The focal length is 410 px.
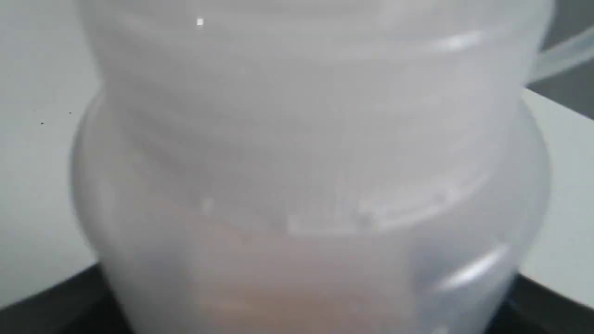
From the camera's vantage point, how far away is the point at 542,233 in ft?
0.963

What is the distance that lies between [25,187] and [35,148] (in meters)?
0.040

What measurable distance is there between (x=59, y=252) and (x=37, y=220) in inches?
1.40

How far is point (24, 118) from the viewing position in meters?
0.358

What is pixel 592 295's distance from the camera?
0.259 m

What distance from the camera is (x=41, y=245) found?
277 millimetres

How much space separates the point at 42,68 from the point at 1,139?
0.092 meters

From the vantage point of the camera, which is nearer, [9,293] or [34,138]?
[9,293]

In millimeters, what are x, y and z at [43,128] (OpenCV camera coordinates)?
(-212, -24, 349)

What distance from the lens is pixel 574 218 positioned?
297mm

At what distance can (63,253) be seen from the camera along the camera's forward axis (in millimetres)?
273

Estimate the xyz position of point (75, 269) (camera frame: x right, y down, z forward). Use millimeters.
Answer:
(-141, 72, 266)

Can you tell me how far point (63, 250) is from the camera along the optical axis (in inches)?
10.79

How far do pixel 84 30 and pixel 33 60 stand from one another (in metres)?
0.061

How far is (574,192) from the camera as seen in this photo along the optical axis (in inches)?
12.38

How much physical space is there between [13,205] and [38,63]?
172 millimetres

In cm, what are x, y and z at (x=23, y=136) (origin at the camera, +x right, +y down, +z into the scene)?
(-22.7, -1.7, 34.5)

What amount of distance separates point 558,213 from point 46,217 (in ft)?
1.193

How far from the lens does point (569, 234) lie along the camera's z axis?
287mm
